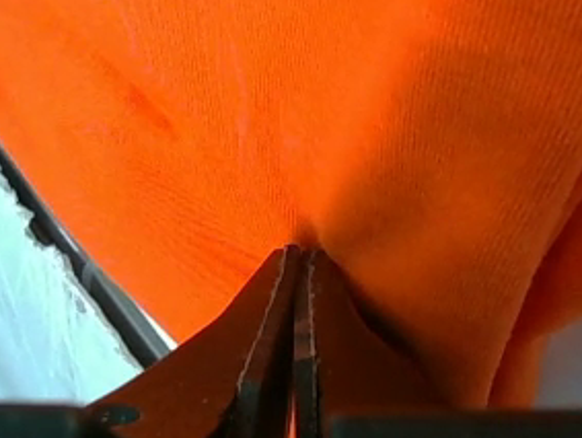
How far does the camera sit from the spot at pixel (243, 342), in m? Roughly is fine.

Approximately 0.10 m

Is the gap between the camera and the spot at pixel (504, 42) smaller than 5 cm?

No

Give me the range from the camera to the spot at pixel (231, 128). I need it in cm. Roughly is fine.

Approximately 14 cm

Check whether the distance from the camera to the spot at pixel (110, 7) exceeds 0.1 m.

Yes

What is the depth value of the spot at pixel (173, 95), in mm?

Approximately 148 mm

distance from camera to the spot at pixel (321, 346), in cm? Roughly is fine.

Approximately 10 cm

